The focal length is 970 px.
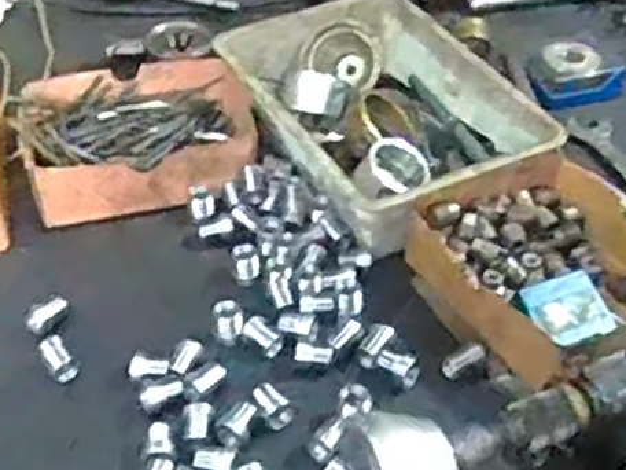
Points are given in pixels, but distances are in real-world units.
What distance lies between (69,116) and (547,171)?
0.37 m

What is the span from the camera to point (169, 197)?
2.404 feet

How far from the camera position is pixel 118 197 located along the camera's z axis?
72.1 cm

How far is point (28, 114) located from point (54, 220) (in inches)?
3.67

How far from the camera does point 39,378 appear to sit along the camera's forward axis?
1.997 feet

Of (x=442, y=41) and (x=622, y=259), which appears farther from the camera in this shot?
(x=442, y=41)

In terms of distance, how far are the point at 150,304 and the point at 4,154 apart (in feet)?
0.60

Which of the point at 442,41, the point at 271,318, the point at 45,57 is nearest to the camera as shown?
the point at 271,318

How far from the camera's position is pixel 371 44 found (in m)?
0.81

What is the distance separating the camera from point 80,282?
66.3 cm

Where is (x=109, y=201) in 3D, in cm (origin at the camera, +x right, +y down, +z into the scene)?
(-15.1, -2.5, 71.7)

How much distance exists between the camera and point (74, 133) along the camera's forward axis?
755mm

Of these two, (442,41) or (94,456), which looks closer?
(94,456)

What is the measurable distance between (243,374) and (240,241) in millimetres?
126

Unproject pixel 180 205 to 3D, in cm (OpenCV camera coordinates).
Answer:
(-10.0, -2.2, 73.0)

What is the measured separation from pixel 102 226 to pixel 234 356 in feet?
0.56

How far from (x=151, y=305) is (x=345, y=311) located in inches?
5.11

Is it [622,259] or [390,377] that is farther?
[622,259]

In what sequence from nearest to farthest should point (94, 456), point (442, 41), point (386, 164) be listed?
point (94, 456) → point (386, 164) → point (442, 41)

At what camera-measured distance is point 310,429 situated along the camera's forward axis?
1.869 ft

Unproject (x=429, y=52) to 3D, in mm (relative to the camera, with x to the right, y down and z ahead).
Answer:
(99, -155, 824)

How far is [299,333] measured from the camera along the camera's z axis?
2.067ft

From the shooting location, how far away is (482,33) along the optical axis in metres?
0.89
